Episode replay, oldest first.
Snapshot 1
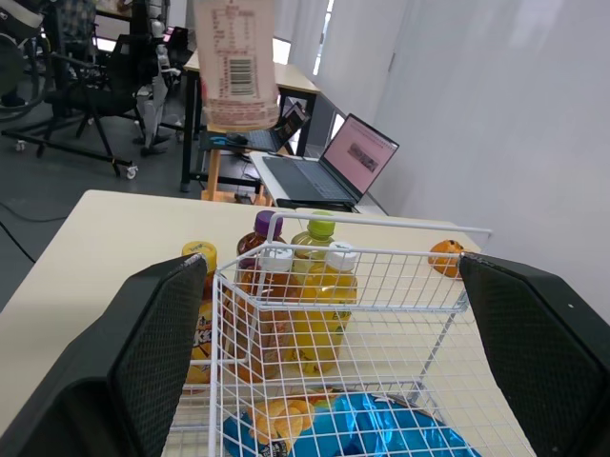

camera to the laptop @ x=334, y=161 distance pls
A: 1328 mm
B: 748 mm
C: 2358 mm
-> A
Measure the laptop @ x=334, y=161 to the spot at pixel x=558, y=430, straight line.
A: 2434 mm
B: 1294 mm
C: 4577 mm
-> B
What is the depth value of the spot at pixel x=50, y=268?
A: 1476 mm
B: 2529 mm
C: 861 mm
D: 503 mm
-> D
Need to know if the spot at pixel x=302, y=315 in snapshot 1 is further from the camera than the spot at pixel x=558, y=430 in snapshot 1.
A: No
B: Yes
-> B
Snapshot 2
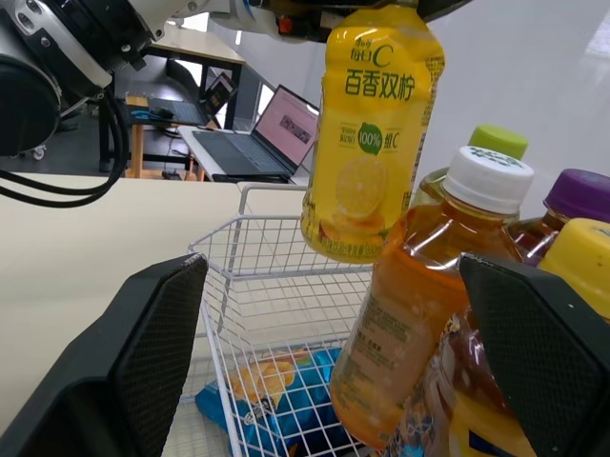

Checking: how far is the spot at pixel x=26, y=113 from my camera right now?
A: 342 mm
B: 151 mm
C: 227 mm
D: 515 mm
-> C
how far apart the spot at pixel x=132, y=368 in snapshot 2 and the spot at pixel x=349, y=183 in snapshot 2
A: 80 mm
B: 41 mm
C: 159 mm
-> C
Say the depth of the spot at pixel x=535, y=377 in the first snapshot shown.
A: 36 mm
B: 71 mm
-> B
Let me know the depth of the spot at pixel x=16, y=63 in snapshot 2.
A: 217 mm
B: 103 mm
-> A
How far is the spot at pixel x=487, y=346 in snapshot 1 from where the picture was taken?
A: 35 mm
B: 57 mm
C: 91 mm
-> C
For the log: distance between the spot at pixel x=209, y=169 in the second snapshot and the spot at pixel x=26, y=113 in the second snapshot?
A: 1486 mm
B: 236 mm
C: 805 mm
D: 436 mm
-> C
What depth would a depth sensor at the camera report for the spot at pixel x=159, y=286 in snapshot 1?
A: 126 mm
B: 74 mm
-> B
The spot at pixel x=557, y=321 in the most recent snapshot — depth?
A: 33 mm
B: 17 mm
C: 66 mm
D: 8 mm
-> C
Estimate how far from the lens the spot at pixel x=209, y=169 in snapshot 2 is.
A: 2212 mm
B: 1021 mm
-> B
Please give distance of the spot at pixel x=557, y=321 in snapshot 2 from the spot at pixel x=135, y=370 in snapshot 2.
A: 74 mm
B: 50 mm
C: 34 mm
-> A
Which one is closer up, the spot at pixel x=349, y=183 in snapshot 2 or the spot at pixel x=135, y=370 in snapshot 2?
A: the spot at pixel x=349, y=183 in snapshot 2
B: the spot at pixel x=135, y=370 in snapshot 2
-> B
